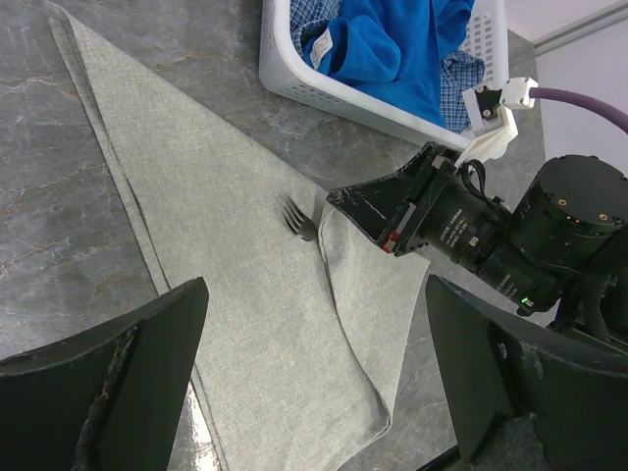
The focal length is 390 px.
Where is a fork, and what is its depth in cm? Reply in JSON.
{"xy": [301, 226], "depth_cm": 40.9}
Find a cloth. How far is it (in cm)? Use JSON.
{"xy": [297, 367], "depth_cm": 39.8}
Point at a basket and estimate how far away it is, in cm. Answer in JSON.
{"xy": [487, 22], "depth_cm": 51.6}
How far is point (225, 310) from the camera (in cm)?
35.6
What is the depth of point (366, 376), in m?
0.46
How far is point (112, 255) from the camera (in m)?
0.30
